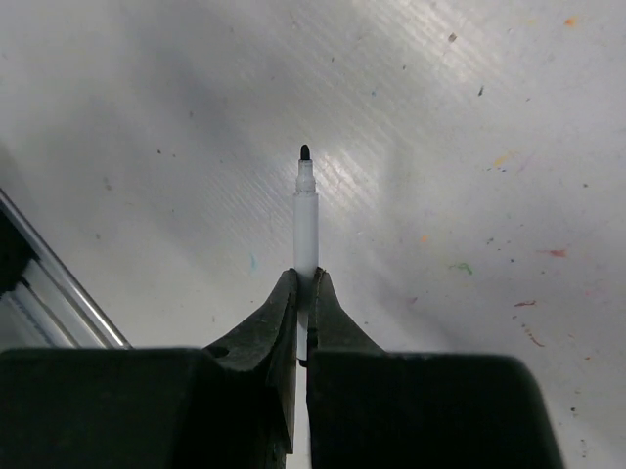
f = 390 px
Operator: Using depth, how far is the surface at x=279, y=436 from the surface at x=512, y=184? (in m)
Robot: 0.148
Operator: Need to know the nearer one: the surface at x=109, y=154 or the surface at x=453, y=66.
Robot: surface at x=453, y=66
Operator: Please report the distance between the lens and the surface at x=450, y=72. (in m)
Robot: 0.167
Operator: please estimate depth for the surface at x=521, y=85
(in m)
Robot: 0.158
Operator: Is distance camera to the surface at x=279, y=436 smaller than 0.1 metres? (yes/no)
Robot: yes
